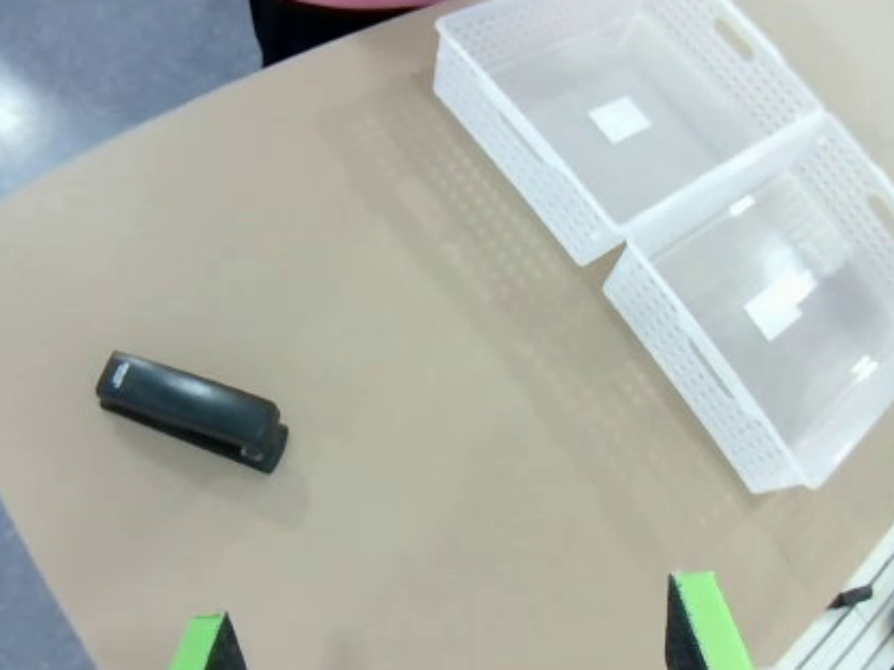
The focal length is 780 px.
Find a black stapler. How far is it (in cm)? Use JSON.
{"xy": [232, 422], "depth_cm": 43.3}
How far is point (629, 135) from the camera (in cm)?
62.1
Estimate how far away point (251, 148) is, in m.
0.557
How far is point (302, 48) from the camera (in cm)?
85.3
